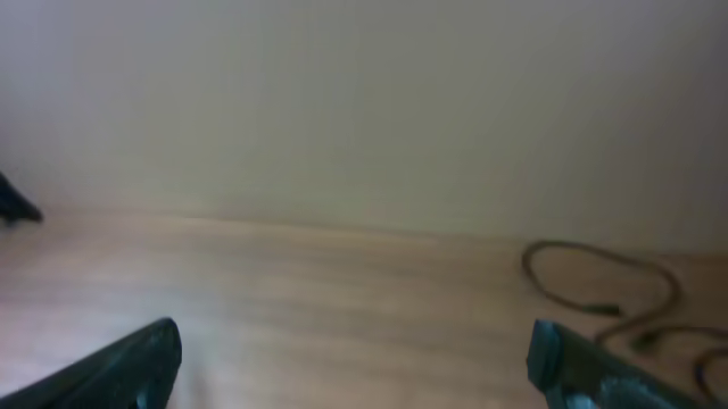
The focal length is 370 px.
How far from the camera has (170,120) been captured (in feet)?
2.113

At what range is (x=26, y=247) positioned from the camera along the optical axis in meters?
0.707

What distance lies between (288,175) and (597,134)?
1.590ft

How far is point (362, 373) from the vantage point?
17.62 inches

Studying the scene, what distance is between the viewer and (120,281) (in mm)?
610

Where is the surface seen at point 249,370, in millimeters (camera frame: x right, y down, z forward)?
(-138, 210, 459)

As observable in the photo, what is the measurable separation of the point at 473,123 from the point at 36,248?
0.829 meters

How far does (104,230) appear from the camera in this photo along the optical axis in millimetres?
741

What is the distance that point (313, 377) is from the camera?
447 millimetres

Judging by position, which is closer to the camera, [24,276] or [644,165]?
[644,165]

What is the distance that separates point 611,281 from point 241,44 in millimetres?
656

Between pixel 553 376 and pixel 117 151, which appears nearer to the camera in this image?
pixel 553 376

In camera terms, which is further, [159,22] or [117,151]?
[117,151]

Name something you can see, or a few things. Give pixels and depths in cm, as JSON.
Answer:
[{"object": "pale wall", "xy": [341, 102], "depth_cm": 56.3}]

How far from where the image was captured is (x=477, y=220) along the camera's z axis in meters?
0.631

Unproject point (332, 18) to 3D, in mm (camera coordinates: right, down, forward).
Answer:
(-38, -252, 500)

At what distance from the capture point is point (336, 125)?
58.7cm

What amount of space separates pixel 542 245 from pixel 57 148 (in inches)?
37.00
